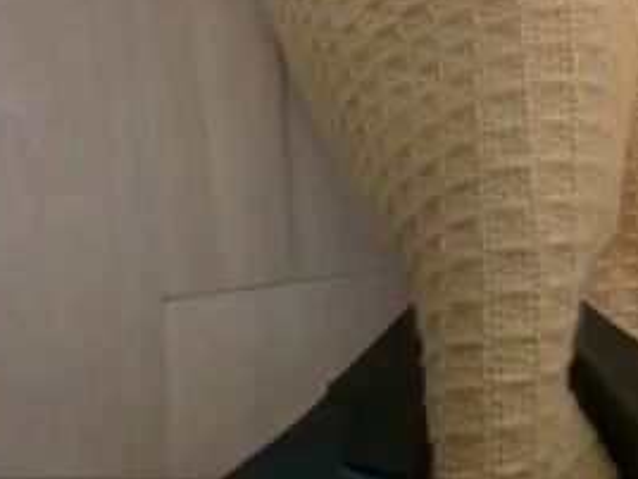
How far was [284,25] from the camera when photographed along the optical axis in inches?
4.58

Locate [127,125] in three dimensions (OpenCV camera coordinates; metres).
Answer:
(-0.030, -0.019, 0.128)

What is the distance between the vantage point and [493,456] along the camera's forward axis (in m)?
0.077

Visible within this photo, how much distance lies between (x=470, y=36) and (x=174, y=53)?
57mm

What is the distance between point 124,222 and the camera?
124 mm

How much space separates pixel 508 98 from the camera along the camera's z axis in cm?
8.8

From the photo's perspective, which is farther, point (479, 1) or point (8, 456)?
point (8, 456)

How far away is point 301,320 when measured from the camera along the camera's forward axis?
115 mm

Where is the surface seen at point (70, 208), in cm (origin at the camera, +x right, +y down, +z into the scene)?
(-3.8, -0.5, 12.6)

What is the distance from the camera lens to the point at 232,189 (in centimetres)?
12.2

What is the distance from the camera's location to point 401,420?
6.8 cm

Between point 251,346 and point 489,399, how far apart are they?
1.81 inches

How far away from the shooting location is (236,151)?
12.3cm

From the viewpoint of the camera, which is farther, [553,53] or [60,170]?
[60,170]

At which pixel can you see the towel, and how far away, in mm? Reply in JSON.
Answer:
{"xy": [496, 294], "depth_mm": 83}

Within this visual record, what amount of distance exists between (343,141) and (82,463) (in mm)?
59

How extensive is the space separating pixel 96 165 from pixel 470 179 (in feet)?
0.215
